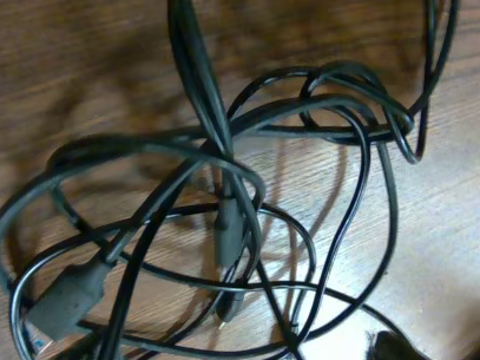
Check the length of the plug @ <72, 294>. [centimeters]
The real-world length of the plug @ <72, 294> comes to approximately 3 cm.

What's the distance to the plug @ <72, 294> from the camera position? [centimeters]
Relative to the camera, the plug @ <72, 294> sits at a depth of 13 cm.

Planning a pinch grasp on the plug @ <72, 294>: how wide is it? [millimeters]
To grasp the plug @ <72, 294>, the gripper must open about 15 mm.

